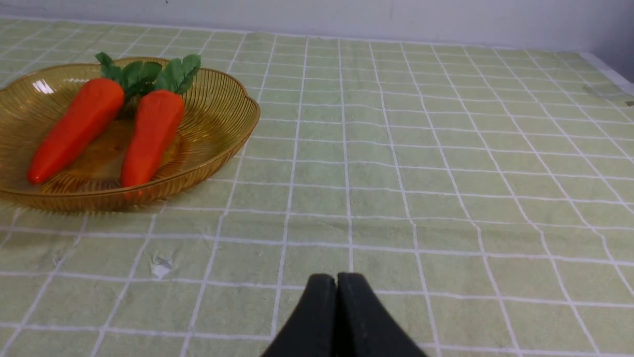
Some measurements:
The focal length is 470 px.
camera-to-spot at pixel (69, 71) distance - 47 centimetres
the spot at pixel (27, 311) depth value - 28 centimetres
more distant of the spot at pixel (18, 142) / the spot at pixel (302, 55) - The spot at pixel (302, 55)
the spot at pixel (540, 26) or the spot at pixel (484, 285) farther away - The spot at pixel (540, 26)
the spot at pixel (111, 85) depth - 43 centimetres
